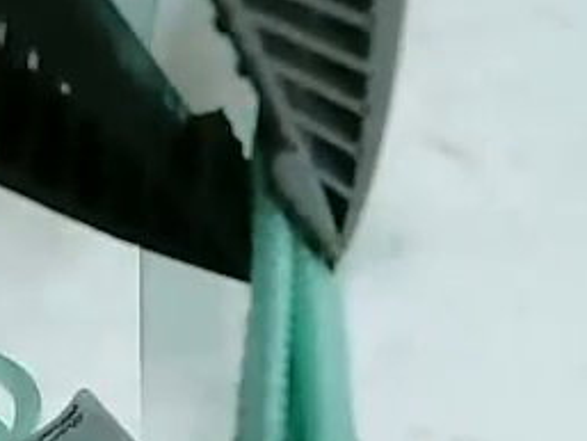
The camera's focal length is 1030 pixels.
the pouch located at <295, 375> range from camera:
113 millimetres
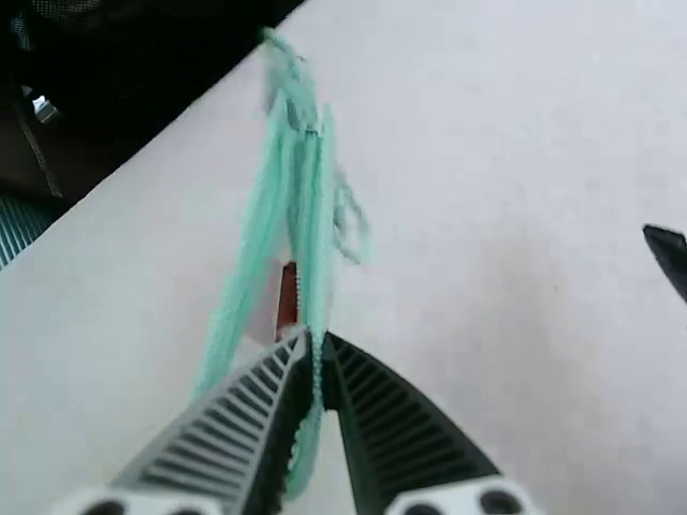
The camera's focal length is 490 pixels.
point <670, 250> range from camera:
164 millimetres
